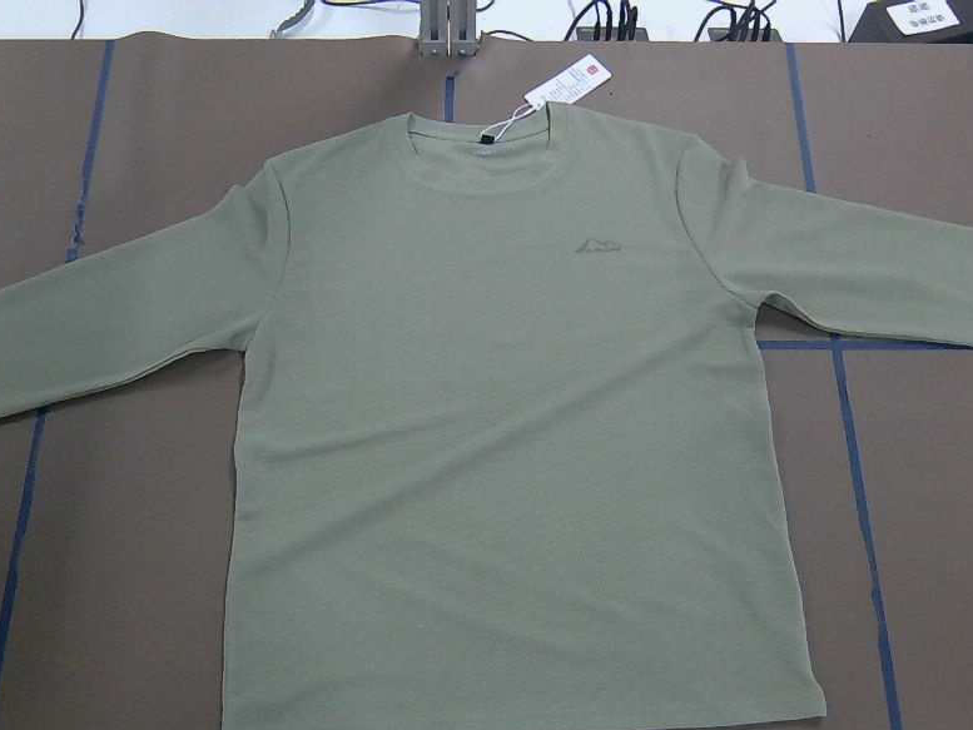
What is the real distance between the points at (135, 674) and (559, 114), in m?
0.732
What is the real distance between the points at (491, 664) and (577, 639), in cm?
8.1
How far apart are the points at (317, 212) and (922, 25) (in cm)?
78.9
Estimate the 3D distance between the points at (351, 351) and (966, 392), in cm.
62.7
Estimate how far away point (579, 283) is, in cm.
92.7
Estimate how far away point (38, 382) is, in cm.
87.6
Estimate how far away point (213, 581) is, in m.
0.808
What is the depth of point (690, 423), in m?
0.860
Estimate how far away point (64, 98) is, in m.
1.004
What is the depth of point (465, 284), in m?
0.920
